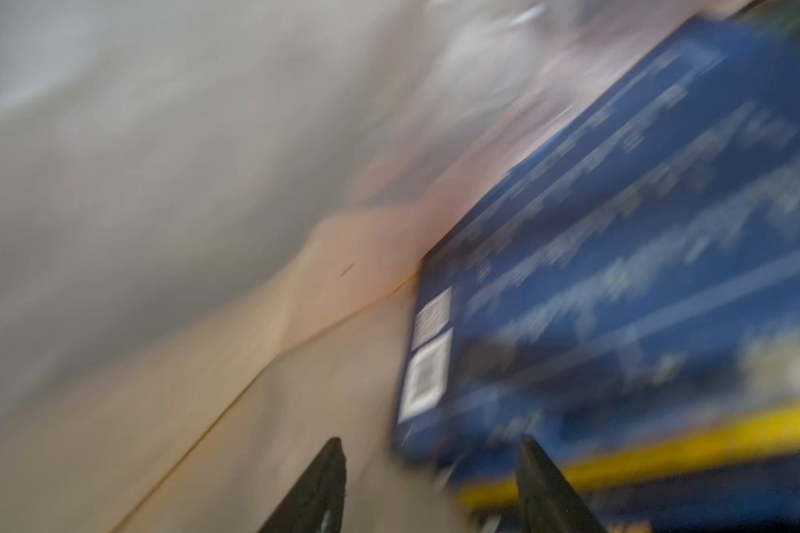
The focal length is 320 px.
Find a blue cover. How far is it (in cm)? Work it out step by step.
Pixel: (641, 242)
Endpoints: (640, 59), (640, 521)
Apparent span = 521 - 59 = 462 px
Actual span ≈ 17.0 cm
Depth = focal length · actual span / apparent span = 320 · 17.0 / 462 = 11.8 cm
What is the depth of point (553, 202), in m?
0.152
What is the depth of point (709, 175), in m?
0.102
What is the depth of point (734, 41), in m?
0.115
